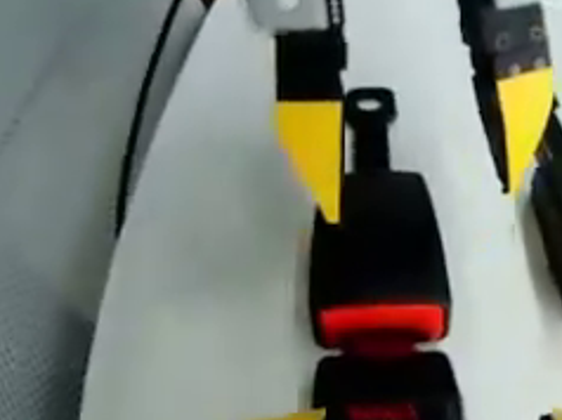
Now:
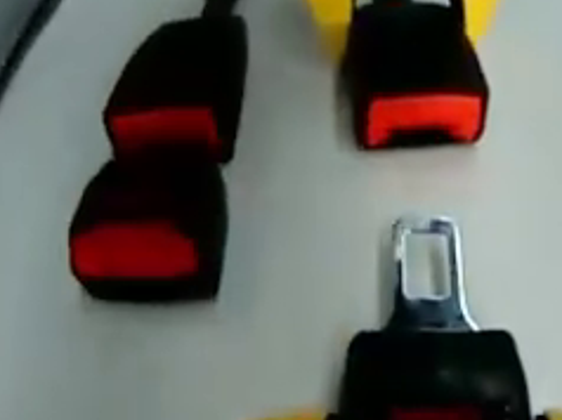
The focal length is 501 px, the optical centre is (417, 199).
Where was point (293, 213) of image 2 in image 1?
[513, 392]
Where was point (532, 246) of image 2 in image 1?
out of view
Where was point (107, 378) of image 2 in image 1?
out of view
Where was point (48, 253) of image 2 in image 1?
out of view
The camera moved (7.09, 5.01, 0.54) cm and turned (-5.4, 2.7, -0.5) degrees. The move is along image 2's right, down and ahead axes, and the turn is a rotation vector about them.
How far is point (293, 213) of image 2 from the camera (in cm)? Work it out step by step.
In image 1: (513, 392)
Lens distortion: too large to triangulate
Estimated depth ≈ 17.5 cm
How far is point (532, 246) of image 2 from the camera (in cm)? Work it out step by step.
In image 1: out of view, so can't triangulate
Estimated depth ≈ 17.7 cm
